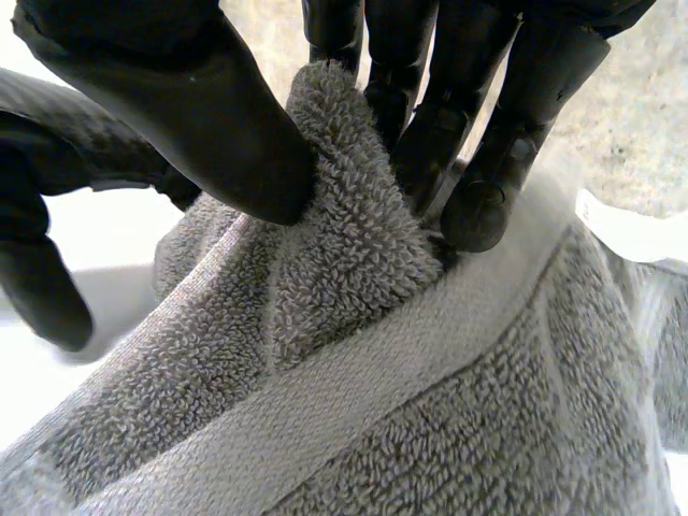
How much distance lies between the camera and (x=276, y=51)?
2.665 feet

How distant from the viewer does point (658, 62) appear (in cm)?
52.1

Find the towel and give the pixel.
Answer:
[355, 247]

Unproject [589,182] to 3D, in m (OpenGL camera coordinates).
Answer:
(0.358, 0.104, -0.603)

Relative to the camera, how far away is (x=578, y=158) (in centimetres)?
60.1

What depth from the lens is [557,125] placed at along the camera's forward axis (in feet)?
1.975

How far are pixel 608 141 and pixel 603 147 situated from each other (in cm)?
1.0

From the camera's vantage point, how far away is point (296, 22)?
771mm

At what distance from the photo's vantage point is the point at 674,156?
542mm

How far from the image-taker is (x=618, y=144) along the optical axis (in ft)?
1.869

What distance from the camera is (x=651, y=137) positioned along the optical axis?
1.798ft

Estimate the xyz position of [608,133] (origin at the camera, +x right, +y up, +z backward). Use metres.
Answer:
(0.366, 0.164, -0.572)
